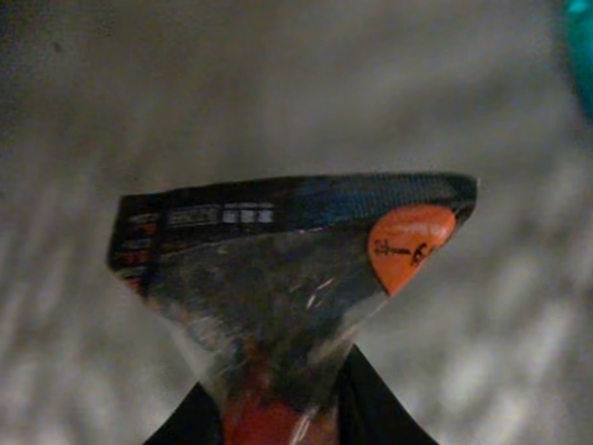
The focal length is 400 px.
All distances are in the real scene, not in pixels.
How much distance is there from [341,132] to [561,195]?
0.081m

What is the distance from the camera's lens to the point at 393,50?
0.133 meters

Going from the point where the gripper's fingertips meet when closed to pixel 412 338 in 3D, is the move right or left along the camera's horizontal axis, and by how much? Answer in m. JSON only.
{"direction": "right", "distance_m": 0.043}

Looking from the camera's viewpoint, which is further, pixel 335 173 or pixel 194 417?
pixel 335 173

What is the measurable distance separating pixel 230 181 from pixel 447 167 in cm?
7.4

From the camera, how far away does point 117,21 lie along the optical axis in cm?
12.7

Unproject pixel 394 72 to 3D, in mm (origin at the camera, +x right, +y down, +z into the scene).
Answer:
(33, -50, 133)

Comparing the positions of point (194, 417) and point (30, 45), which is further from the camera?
point (30, 45)

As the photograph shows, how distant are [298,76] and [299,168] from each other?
1.19 inches

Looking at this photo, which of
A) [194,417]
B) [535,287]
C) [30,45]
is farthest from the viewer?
[535,287]

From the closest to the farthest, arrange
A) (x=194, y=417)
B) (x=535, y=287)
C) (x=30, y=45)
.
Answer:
(x=194, y=417) → (x=30, y=45) → (x=535, y=287)

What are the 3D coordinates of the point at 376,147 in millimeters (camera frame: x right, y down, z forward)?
(27, -25, 136)

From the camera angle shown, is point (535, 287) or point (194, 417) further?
point (535, 287)

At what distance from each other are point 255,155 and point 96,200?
5.5 centimetres

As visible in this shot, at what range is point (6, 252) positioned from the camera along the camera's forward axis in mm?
132

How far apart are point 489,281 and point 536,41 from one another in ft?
0.272

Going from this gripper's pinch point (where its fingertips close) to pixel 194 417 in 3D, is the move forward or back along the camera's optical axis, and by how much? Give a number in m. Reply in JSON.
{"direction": "back", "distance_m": 0.033}

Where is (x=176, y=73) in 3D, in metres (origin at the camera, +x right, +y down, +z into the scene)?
(-0.039, -0.049, 0.130)

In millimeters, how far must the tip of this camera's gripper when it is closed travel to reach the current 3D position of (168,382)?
67

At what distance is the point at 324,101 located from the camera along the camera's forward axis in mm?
133

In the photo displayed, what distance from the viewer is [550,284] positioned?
14.3cm

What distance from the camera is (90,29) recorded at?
0.127 m

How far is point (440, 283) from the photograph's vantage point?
0.141 metres

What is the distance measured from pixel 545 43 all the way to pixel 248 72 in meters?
0.100

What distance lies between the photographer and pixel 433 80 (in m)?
0.134

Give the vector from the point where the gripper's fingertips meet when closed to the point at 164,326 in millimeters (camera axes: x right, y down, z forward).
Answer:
(-44, 2, 43)

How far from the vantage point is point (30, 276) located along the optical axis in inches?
5.27
